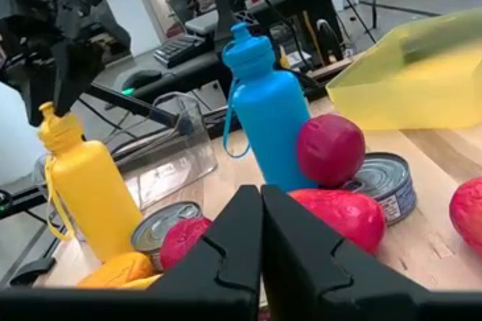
Question: In image pixels, stepping by dx = x of the pull-tab lid at x=248, y=53 minus x of the silver can at x=380, y=180 moves you which way, left or right?
Answer: left

Question: To increase the gap between the silver can at x=380, y=180 and the yellow bottle at x=83, y=178 by moving only the silver can at x=380, y=180, do I sweep it right or left in the image?
Answer: right

Question: If the wrist camera rolled 180 degrees about its lens axis, on which side of the pull-tab lid at x=248, y=53 would the yellow bottle at x=83, y=178 appear, right or left?
Answer: right

